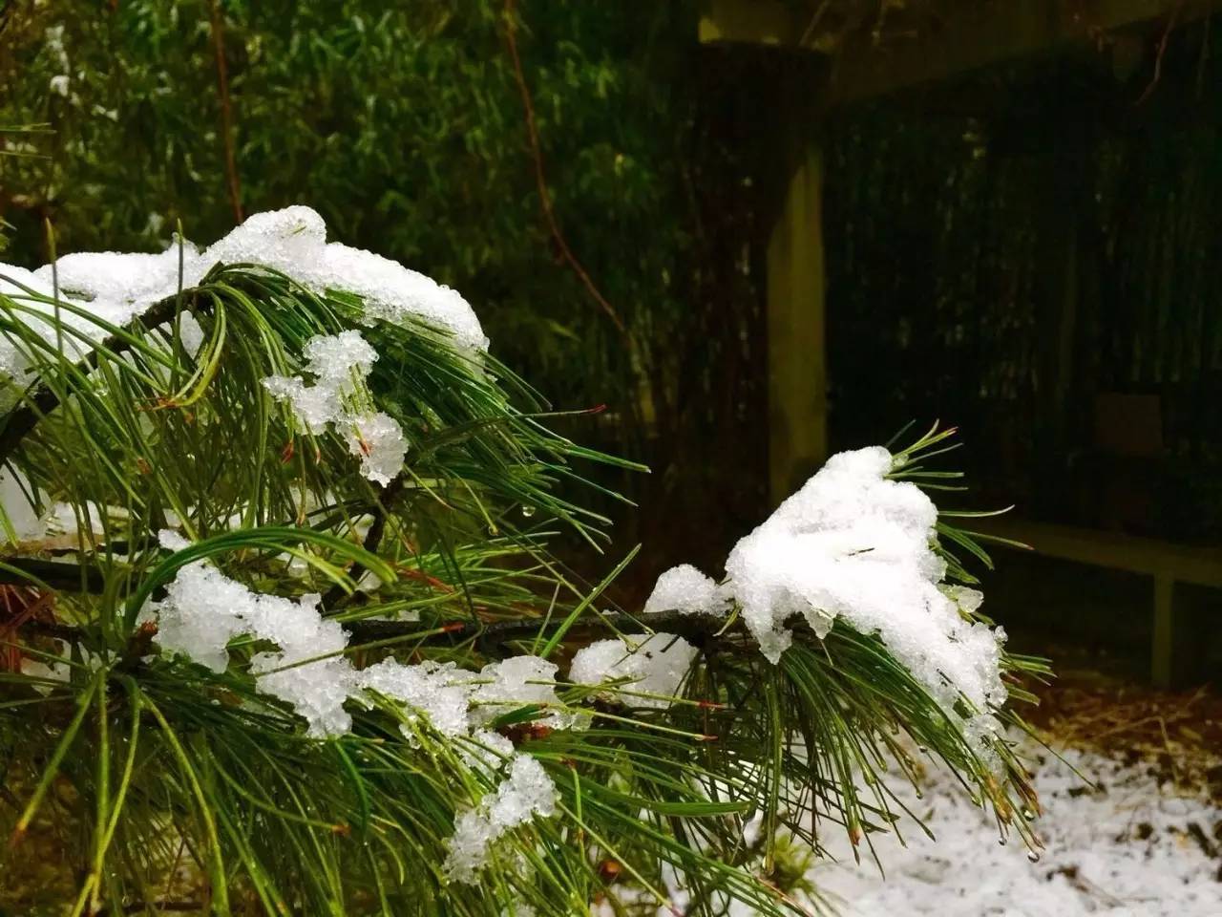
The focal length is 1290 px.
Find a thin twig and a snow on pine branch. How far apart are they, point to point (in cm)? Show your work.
Thin twig: pixel (481, 631), depth ≈ 50.5 cm
Snow on pine branch: pixel (858, 584), depth ≈ 48.9 cm
Offset in the image plane ≈ 14.6 cm
Depth offset = 50.5 − 48.9 = 1.6 cm
Distance = √(offset in the image plane² + depth offset²) = √(14.6² + 1.6²) = 14.7 cm
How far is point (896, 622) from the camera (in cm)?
48.5
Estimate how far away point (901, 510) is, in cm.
54.1
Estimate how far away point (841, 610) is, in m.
0.481
